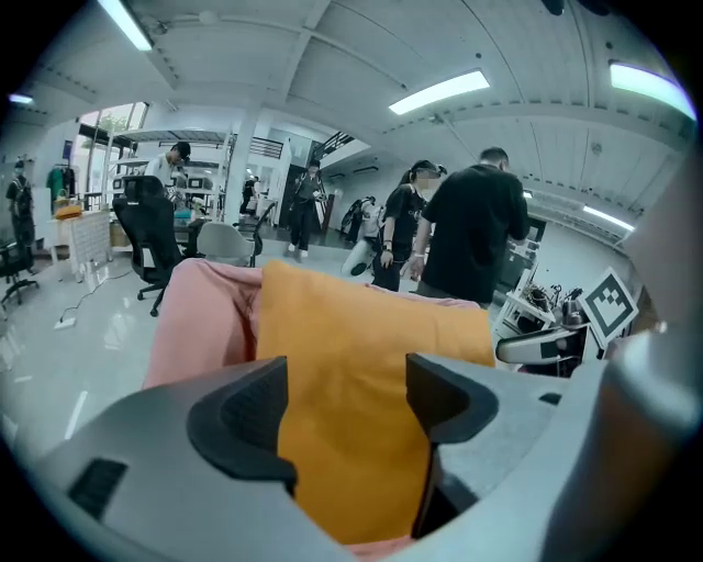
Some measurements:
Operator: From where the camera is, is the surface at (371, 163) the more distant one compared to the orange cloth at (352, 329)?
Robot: yep
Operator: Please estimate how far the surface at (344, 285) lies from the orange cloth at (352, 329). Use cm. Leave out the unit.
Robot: 6.5
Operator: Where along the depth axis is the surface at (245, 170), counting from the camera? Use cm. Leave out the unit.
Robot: 213.7
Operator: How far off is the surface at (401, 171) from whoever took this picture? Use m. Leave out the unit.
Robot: 3.711
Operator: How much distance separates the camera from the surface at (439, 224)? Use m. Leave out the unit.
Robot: 0.758
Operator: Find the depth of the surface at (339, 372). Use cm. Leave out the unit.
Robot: 15.2
